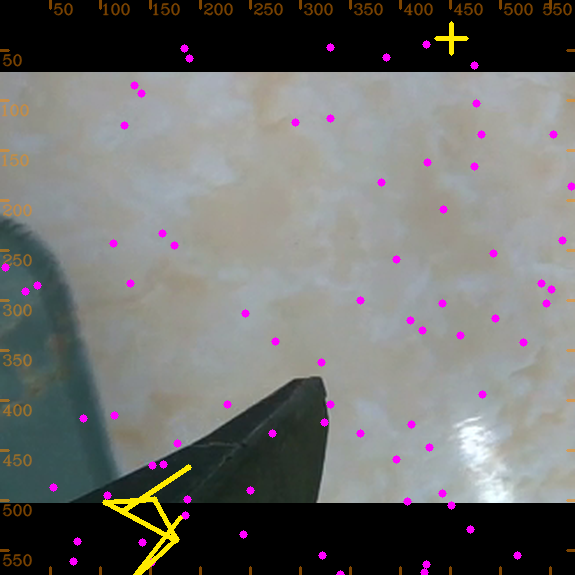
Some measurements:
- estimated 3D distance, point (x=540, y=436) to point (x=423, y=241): 121 mm
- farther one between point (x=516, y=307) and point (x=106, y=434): point (x=516, y=307)
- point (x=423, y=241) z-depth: 402 mm
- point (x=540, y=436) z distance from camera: 382 mm
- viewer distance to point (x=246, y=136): 403 mm
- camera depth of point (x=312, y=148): 406 mm
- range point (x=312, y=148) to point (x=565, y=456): 210 mm
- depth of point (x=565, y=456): 381 mm
